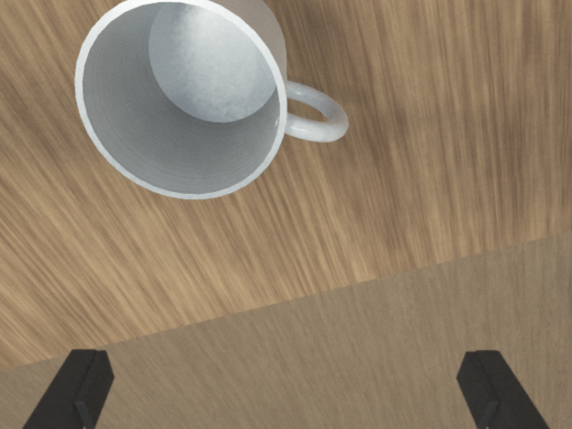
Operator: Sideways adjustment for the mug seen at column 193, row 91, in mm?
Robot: Left 59 mm
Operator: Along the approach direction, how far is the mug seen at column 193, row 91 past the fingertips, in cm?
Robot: About 20.3 cm
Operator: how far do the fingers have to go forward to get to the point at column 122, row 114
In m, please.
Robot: About 0.138 m
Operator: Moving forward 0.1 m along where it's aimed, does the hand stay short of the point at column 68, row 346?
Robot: Yes
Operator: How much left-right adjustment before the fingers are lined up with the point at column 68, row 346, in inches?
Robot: Left 8.4 in
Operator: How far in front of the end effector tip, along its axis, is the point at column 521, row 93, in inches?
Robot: About 8.1 in
